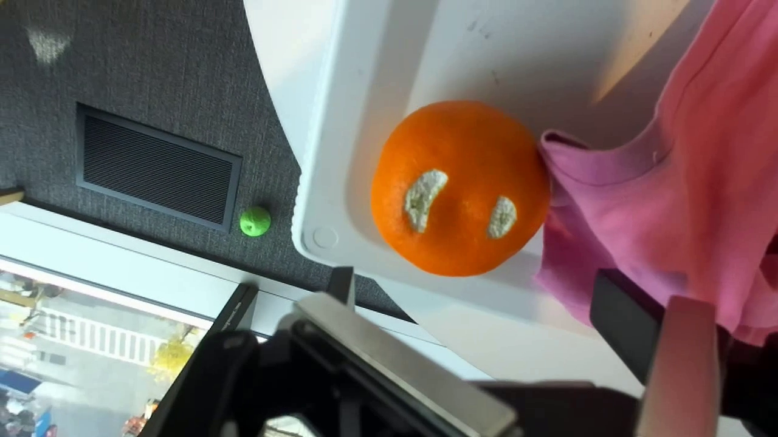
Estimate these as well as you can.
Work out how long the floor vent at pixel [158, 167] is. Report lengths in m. 0.45 meters.
